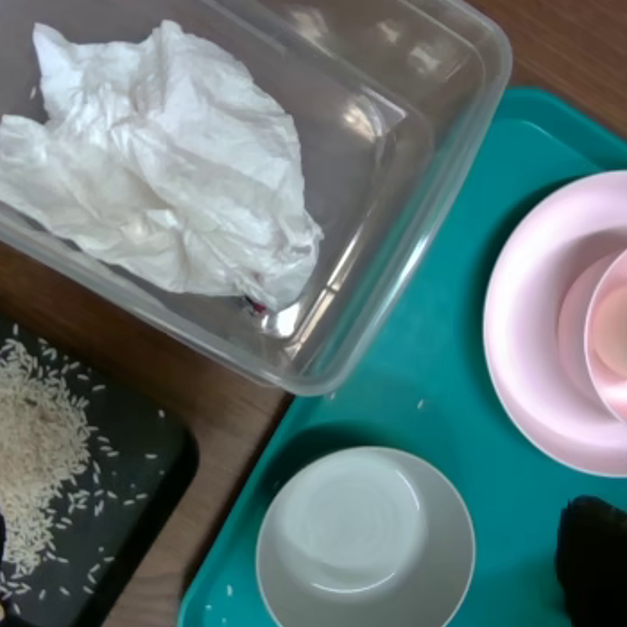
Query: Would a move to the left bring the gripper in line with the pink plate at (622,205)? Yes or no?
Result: no
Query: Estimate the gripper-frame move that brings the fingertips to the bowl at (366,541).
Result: 5.2 centimetres right, then 21.3 centimetres down, then 19.0 centimetres forward
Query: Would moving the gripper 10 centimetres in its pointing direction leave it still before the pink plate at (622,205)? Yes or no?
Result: yes
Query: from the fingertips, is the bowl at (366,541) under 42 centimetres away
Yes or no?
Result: yes
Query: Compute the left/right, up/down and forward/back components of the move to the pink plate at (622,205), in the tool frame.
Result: 21.3 centimetres right, then 2.6 centimetres down, then 28.5 centimetres forward
